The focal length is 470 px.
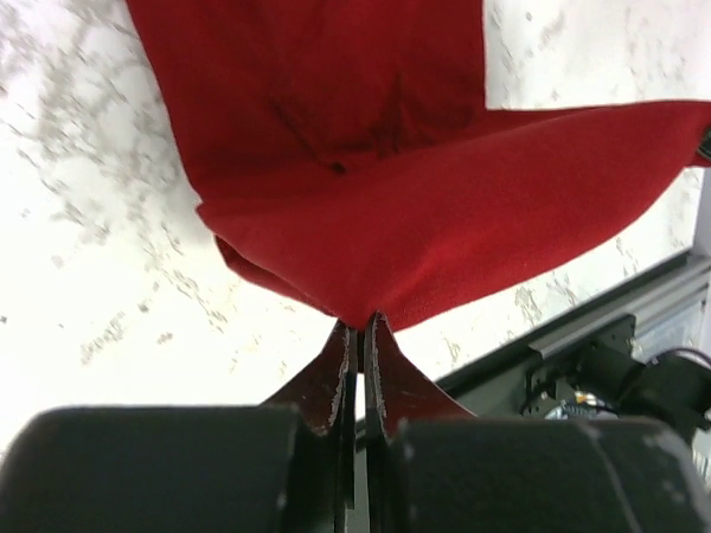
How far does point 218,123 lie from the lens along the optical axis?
0.277 meters

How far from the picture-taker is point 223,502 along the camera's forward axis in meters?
0.030

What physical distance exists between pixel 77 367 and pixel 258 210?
0.154m

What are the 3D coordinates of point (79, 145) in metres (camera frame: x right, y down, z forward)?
(-0.149, -0.066, 0.253)

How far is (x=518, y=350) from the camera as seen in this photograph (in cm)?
50.4

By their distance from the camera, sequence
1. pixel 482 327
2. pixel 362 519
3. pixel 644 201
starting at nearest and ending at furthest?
1. pixel 362 519
2. pixel 644 201
3. pixel 482 327

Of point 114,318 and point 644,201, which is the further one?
point 114,318

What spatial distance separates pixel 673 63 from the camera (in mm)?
500

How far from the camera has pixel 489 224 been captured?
18.2 cm

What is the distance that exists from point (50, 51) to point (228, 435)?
27.7cm

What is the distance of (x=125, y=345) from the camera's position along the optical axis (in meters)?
0.295

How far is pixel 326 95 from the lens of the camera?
0.303m

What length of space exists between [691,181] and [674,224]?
0.058 m

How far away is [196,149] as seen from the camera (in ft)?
0.903

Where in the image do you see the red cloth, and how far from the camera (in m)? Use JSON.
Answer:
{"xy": [431, 216], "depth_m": 0.176}

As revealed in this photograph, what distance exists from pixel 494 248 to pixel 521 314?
1.105ft

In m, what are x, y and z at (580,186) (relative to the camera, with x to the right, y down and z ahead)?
(0.095, -0.034, 0.193)
